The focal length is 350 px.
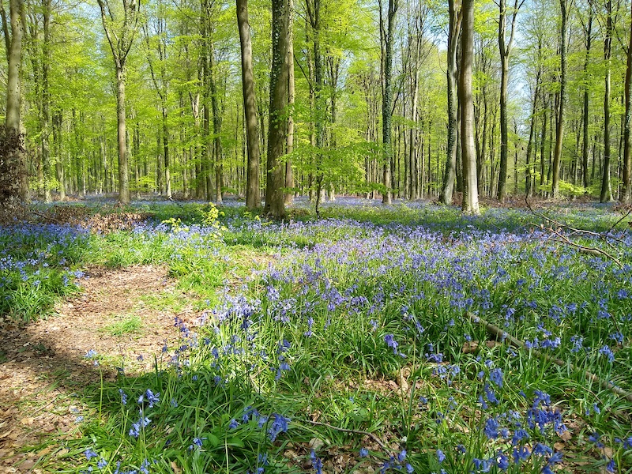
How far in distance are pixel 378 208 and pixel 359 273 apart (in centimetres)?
1137

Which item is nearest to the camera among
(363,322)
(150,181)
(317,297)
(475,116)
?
(363,322)

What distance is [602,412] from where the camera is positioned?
2322 millimetres

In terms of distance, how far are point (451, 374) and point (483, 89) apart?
115 ft

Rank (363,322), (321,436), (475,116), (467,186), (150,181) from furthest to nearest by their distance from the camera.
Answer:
(475,116) → (150,181) → (467,186) → (363,322) → (321,436)

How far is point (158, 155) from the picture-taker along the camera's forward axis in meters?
35.8

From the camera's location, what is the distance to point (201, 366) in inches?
119

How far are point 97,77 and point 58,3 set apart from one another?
439 centimetres

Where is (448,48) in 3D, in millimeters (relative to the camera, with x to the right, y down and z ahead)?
(6741, -9599, 17859)

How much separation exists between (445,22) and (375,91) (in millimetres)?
18802

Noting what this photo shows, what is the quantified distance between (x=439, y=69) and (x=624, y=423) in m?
39.6

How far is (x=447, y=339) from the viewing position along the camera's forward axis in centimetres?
327

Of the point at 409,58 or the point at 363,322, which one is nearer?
the point at 363,322

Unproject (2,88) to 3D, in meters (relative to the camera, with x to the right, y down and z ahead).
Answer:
(-20.40, -9.70, 22.83)

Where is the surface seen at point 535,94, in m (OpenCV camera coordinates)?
(19.08, -12.41, 30.52)

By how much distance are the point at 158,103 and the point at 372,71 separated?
66.0ft

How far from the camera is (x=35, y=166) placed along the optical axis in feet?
63.4

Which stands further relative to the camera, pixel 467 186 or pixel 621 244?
pixel 467 186

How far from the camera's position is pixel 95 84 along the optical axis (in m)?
22.3

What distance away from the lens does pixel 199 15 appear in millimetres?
18312

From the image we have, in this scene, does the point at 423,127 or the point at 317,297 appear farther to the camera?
the point at 423,127

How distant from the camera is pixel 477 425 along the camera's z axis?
2.31 m

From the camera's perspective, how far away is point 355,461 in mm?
2189
